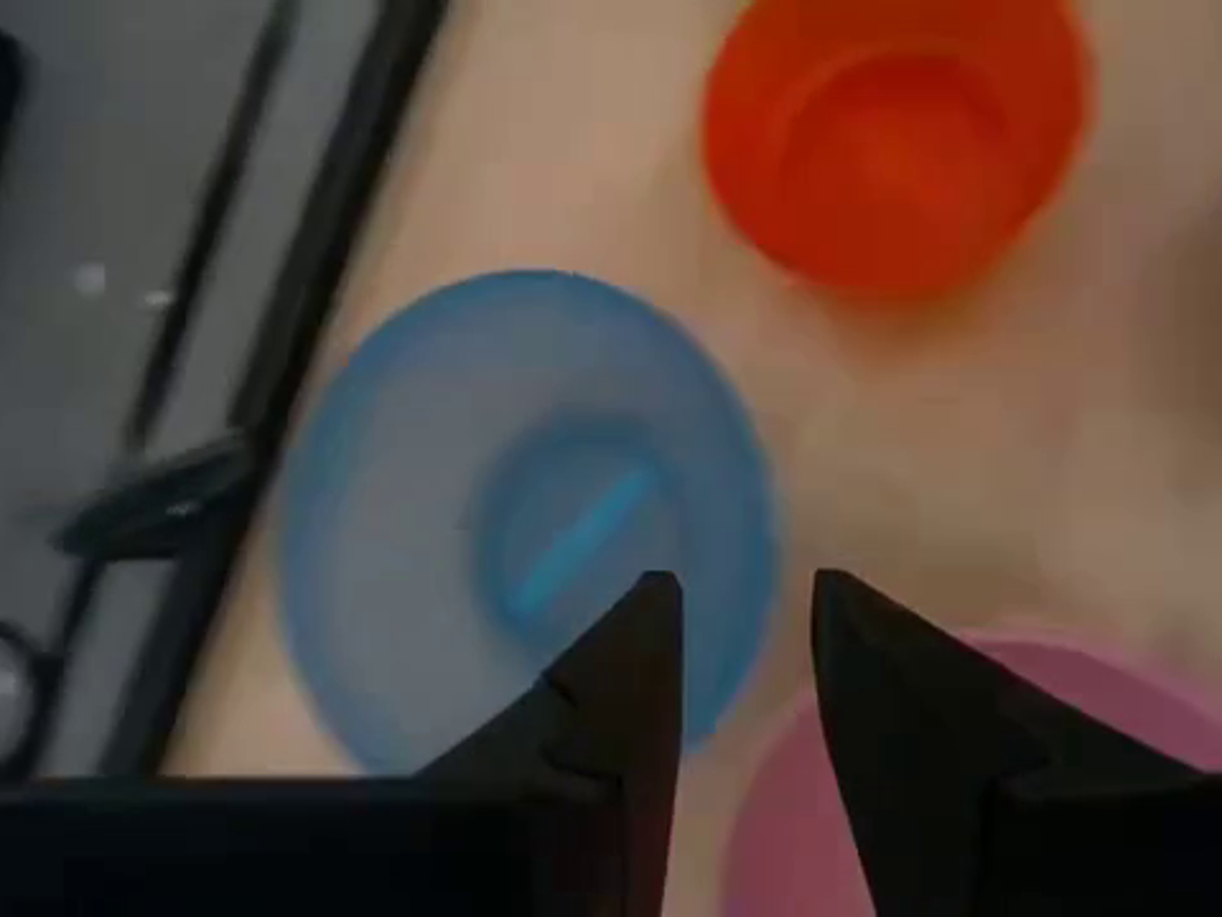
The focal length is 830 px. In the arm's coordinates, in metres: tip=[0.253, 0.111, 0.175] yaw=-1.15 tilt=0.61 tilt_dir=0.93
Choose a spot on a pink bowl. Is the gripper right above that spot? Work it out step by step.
Pink bowl: pixel (795, 846)
Going straight down, the gripper lands at: (883, 610)
Gap right in the image ≈ -0.021 m
Gap up in the image ≈ -0.063 m
Image right, in the arm's axes = (cos(yaw), sin(yaw)) = (cos(-1.15), sin(-1.15)) = (0.408, -0.913)
Image up, in the arm's axes = (-sin(yaw), cos(yaw)) = (0.913, 0.408)
Move = gap right · image right + gap up · image up = -0.021 · (0.408, -0.913) + (-0.063) · (0.913, 0.408) = (-0.066, -0.007) m
Target = tip + move = (0.253, 0.111) + (-0.066, -0.007) = (0.187, 0.104) m
Distance to move = √((-0.066)² + (-0.007)²) = 0.066 m
Lined up (within 0.02 m)? 0.066 ≥ 0.02, so no
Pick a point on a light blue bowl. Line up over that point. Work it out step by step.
Light blue bowl: pixel (520, 510)
Going straight down, the gripper lands at: (883, 610)
Gap right in the image ≈ -0.137 m
Gap up in the image ≈ 0.038 m
Image right, in the arm's axes = (cos(yaw), sin(yaw)) = (cos(-1.15), sin(-1.15)) = (0.408, -0.913)
Image up, in the arm's axes = (-sin(yaw), cos(yaw)) = (0.913, 0.408)
Move = gap right · image right + gap up · image up = -0.137 · (0.408, -0.913) + 0.038 · (0.913, 0.408) = (-0.021, 0.141) m
Target = tip + move = (0.253, 0.111) + (-0.021, 0.141) = (0.232, 0.252) m
Distance to move = √((-0.021)² + 0.141²) = 0.143 m
Already lined up (within 0.02 m)? 0.143 ≥ 0.02, so no
